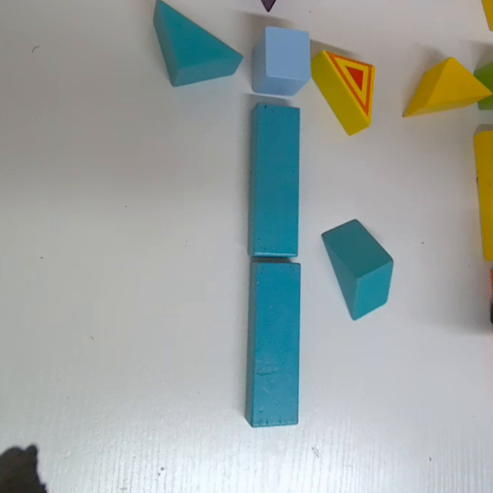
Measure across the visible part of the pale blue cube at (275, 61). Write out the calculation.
Real size ≈ 3.5 cm
Opposite edges: (253, 61), (310, 63)
Size in the image = √((310 - 253)² + (63 - 61)²) = 57 px
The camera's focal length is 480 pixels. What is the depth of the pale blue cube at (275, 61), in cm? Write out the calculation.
Depth = focal length × real size / size in the image = 480 × 3.5 / 57 = 29.5 cm
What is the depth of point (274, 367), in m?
0.282
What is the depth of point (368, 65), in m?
0.308
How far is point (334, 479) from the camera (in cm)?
30.0
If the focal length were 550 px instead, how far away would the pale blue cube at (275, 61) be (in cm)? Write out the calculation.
Depth = focal length × real size / size in the image = 550 × 3.5 / 57 = 33.8 cm
